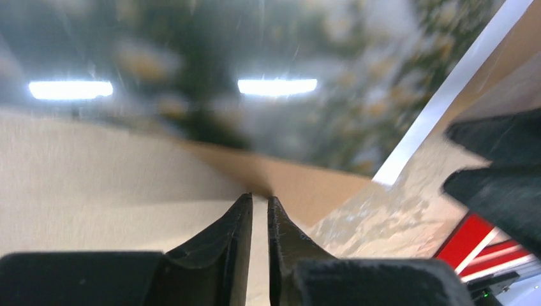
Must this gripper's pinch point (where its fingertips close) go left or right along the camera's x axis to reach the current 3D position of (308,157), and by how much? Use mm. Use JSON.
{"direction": "right", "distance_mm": 25}

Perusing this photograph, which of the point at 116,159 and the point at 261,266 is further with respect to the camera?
the point at 261,266

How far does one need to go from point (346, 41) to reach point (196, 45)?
5.8 cm

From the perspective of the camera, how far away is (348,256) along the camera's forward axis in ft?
0.771

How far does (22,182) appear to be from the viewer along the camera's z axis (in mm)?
108

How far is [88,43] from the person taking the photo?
83 millimetres

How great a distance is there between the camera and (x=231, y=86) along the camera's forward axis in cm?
10.6

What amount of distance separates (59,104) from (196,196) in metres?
0.069

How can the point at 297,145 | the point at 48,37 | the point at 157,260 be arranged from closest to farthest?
the point at 157,260 < the point at 48,37 < the point at 297,145

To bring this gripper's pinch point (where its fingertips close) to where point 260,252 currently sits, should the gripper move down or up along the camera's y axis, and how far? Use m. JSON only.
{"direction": "down", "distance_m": 0.044}

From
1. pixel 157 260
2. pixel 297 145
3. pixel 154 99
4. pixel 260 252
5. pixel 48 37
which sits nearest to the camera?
pixel 157 260

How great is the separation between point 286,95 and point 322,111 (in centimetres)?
2.1

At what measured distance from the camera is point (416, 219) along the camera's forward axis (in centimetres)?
23.3

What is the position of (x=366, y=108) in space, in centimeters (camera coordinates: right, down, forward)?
(4.5, -2.3, 13.4)

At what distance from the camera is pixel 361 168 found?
0.162 metres

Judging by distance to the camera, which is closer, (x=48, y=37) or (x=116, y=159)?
(x=48, y=37)

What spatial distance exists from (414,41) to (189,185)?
0.402ft

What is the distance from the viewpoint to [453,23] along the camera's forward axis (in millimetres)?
120

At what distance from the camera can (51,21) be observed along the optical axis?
78mm

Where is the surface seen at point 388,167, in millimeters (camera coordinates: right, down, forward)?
(72, 8, 173)

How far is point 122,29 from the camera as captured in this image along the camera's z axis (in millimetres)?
84

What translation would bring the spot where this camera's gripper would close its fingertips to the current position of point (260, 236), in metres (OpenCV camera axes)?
(-0.001, 0.028, 0.029)

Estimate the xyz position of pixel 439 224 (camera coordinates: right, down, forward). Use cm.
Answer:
(15.3, 6.4, 25.3)

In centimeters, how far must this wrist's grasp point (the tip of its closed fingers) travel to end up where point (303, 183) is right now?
2.6

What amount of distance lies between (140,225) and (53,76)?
0.083 meters

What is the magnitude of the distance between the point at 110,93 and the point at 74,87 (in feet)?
0.034

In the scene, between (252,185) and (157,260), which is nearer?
(157,260)
